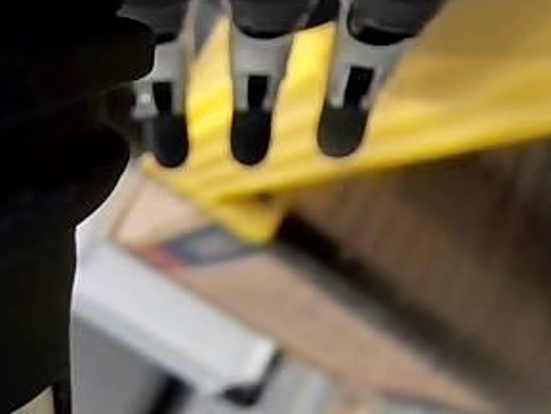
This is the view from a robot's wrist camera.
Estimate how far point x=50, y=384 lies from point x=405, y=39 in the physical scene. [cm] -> Just about 9.5 cm.
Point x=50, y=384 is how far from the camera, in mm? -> 80 mm.
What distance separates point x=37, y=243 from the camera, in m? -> Maybe 0.063 m.
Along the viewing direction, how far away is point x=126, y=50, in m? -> Its depth is about 0.066 m.
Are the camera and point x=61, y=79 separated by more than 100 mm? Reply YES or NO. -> NO
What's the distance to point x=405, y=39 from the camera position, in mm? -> I'd say 125 mm.
